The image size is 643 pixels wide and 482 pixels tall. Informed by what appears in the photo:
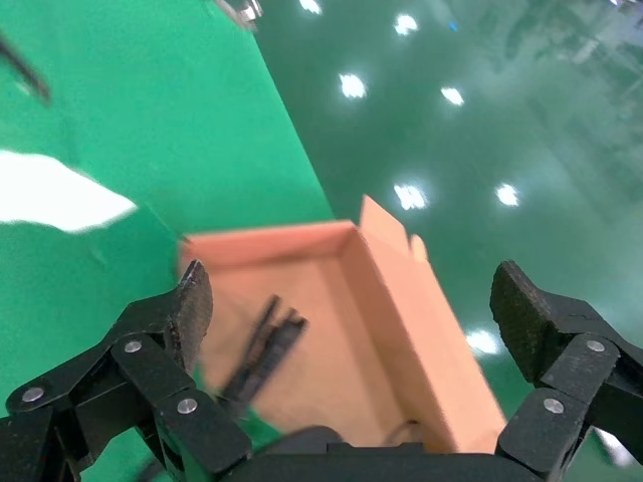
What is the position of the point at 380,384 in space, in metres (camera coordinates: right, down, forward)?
(0.055, 0.135, 0.410)

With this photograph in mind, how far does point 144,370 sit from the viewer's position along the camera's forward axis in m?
0.090

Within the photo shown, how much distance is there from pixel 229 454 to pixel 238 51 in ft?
2.107

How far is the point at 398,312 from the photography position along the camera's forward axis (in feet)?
1.343

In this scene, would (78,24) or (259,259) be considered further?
(78,24)

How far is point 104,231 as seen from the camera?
15.46 inches

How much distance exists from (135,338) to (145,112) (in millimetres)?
452

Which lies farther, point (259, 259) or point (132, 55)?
point (132, 55)

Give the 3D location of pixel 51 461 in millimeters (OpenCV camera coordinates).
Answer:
(-48, 39, 77)

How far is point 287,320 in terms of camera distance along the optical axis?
1.175ft

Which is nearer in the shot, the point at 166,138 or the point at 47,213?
the point at 47,213

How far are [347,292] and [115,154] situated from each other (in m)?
0.275

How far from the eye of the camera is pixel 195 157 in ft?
1.584

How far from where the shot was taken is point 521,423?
2.96 inches

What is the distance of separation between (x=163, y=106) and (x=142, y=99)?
0.078 ft

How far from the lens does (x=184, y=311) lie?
0.390 ft

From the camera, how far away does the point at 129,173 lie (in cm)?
43.7

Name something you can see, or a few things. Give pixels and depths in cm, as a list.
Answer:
- box [415, 311]: 48.1 cm
